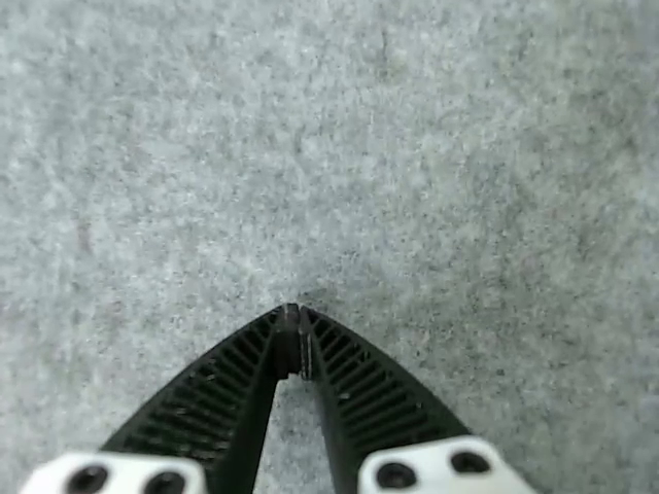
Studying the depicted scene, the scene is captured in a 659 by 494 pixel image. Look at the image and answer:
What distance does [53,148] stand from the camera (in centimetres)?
16.8

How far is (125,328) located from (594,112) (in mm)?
163

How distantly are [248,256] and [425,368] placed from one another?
0.07 m

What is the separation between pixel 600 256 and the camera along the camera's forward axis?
136 mm

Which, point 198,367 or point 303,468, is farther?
point 303,468

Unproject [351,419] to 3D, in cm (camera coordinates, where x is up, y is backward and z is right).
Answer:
(-3.3, -8.9, 0.7)

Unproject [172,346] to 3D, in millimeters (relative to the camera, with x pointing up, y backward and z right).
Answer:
(-35, -159, -49)

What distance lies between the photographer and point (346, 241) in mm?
150

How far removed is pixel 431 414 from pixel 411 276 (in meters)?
0.06

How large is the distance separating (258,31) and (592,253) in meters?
0.12

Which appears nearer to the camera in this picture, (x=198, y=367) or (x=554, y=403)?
(x=198, y=367)

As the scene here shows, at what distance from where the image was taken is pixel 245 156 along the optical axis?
156mm

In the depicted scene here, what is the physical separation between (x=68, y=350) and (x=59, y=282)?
24 millimetres

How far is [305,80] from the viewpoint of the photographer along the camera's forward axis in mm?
153

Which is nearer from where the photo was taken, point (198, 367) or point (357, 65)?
point (198, 367)

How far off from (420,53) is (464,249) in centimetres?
6.2

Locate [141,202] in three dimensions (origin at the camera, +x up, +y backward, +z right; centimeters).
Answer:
(1.4, -16.2, -6.0)

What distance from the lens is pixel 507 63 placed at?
0.463 feet

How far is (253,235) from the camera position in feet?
0.51

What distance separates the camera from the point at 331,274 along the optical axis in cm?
15.0

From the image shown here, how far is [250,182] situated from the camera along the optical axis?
156 millimetres
